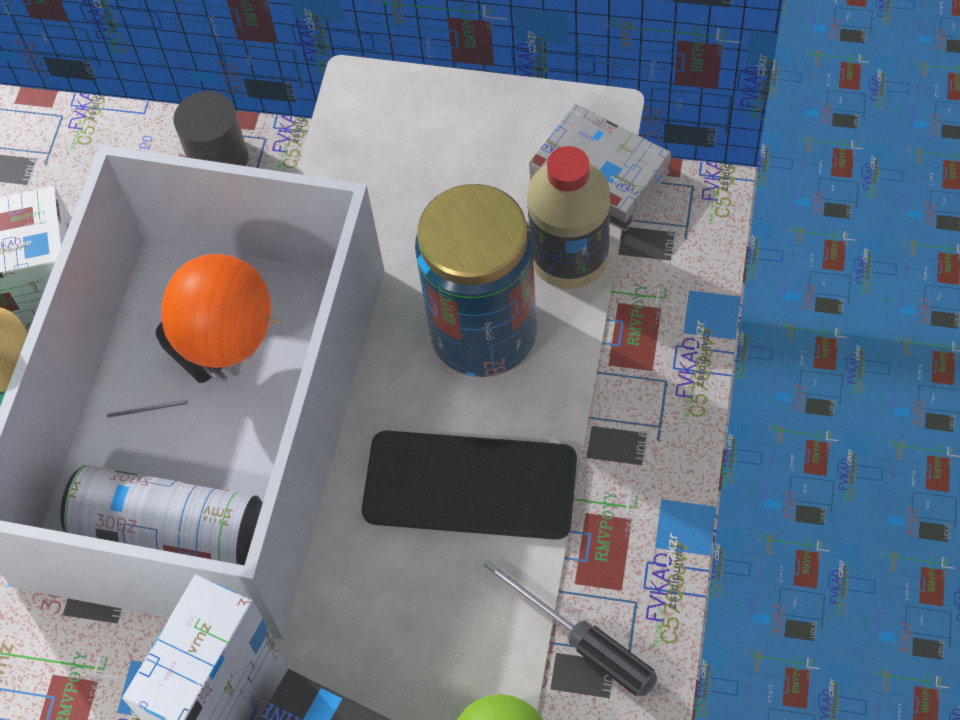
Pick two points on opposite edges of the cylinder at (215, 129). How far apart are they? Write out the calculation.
Physical span ≈ 4.7 cm
Opposite edges: (180, 141), (238, 123)
Apparent span = √((238 − 180)² + (141 − 123)²) = 61 px
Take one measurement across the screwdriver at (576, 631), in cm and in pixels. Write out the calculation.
Physical span ≈ 14.3 cm
Opposite edges: (485, 563), (651, 688)
Apparent span = √((651 − 485)² + (688 − 563)²) = 208 px
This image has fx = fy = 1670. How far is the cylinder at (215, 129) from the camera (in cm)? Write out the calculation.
Distance from the camera = focal length × physical span ÷ apparent span = 1670 × 4.7 ÷ 61 = 128.7 cm
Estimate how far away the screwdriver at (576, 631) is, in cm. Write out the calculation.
Distance from the camera = focal length × physical span ÷ apparent span = 1670 × 14.3 ÷ 208 = 114.8 cm
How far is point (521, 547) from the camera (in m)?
1.175
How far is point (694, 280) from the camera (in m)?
1.271
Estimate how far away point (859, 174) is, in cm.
230.9
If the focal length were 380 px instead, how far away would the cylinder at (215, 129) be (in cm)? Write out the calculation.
Distance from the camera = focal length × physical span ÷ apparent span = 380 × 4.7 ÷ 61 = 29.3 cm
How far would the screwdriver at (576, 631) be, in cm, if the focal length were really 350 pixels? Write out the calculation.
Distance from the camera = focal length × physical span ÷ apparent span = 350 × 14.3 ÷ 208 = 24.1 cm
